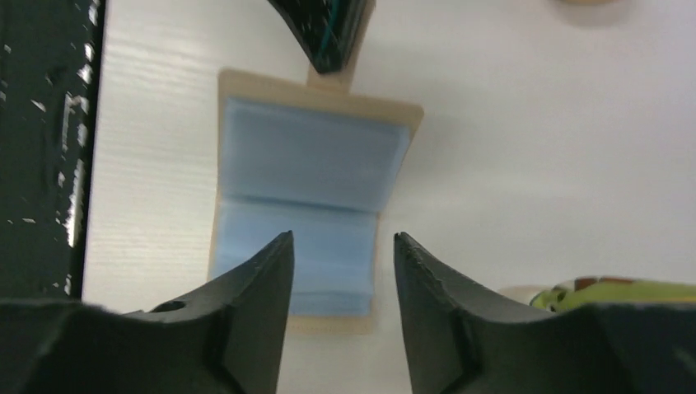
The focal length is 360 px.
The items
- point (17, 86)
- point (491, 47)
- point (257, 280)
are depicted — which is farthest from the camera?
point (491, 47)

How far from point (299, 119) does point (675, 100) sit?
1.049 feet

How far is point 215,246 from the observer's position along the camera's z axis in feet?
0.699

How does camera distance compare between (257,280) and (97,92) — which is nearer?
(257,280)

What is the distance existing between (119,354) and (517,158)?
0.897 ft

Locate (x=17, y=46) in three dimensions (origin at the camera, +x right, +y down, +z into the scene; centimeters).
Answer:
(-17.5, -8.0, 18.7)

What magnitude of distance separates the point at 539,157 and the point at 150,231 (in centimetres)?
27.0

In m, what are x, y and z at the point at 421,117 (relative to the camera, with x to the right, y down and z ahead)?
(0.050, -0.055, 0.244)

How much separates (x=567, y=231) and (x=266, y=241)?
22.7 cm

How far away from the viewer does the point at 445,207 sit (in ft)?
0.817

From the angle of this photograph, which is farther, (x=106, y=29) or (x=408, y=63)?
(x=408, y=63)

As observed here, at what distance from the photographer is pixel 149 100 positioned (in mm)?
204

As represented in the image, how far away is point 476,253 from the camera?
0.255 metres

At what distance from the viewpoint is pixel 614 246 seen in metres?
0.285

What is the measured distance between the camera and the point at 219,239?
0.214m

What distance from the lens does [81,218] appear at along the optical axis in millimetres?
196

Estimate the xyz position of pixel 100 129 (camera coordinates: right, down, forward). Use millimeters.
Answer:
(-140, -38, 198)

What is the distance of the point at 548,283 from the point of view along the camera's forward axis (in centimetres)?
27.0

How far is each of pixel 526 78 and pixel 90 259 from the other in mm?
311

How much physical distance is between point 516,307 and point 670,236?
0.329m

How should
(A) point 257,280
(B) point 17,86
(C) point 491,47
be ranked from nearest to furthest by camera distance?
(A) point 257,280 < (B) point 17,86 < (C) point 491,47

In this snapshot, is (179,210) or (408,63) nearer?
(179,210)

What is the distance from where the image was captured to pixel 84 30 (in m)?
0.196
